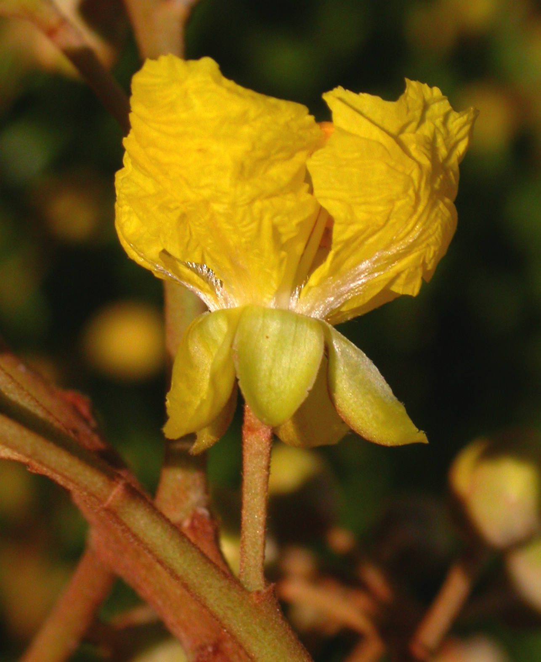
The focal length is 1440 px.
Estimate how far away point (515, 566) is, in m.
0.129
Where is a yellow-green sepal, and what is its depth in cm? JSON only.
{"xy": [202, 373], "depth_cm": 8.6}
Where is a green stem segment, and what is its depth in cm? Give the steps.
Location: (253, 499)
Edge pixels: (247, 404), (252, 590)
Size in the image = √((252 - 247)² + (590 - 404)²) = 186 px
Actual size ≈ 1.1 cm
Distance from the camera = focal length × actual size / size in the image = 1440 × 1.1 / 186 = 8.5 cm
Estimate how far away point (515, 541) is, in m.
0.124
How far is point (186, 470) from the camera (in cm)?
9.8
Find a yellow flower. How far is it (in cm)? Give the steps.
Location: (286, 241)
Edge pixels: (270, 98), (307, 445)
Size in the image = √((307 - 270)² + (445 - 98)²) = 349 px
Actual size ≈ 2.1 cm
Distance from the camera = focal length × actual size / size in the image = 1440 × 2.1 / 349 = 8.7 cm
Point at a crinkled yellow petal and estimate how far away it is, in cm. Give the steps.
Location: (215, 182)
Edge pixels: (171, 55), (255, 301)
Size in the image = √((255 - 171)² + (301 - 55)²) = 260 px
Actual size ≈ 1.5 cm
Distance from the camera = focal length × actual size / size in the image = 1440 × 1.5 / 260 = 8.3 cm
